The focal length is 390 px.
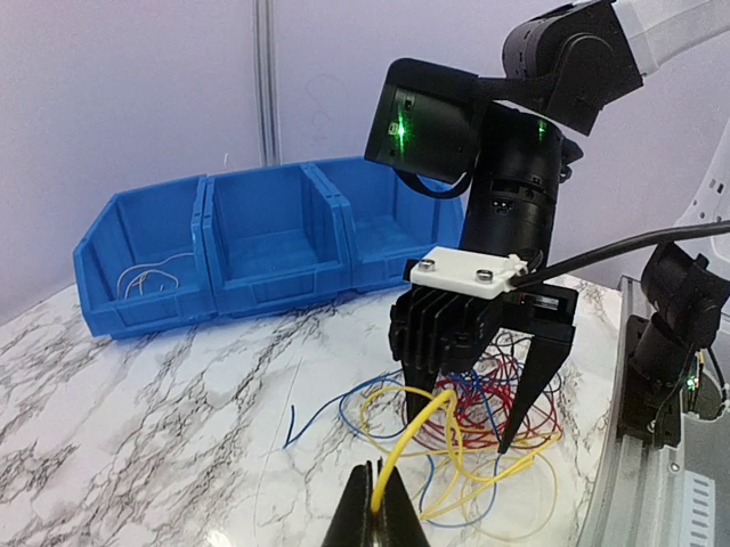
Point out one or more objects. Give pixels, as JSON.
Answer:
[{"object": "cables", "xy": [493, 401]}, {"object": "pale wire", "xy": [142, 275]}]

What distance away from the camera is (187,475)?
25.4cm

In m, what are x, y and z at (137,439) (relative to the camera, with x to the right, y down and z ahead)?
(-0.206, 0.139, 0.276)

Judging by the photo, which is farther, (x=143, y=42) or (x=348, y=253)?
(x=143, y=42)

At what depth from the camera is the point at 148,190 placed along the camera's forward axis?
49.5cm

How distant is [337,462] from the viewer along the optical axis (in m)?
0.28

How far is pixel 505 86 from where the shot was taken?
180 millimetres

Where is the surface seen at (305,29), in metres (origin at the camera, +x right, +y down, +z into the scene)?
(-0.128, -0.482, 0.621)

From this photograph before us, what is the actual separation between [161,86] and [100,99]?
11.5 centimetres

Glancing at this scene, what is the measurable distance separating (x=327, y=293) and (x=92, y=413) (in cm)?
28.5

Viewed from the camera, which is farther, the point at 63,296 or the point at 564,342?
the point at 63,296

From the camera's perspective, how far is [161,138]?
0.58m

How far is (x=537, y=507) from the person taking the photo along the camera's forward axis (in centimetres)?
23.4

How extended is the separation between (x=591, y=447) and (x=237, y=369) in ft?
1.10

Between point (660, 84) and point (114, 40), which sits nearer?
point (660, 84)

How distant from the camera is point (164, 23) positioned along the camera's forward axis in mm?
490

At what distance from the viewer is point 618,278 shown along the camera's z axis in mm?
524

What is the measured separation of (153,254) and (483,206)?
20.66 inches
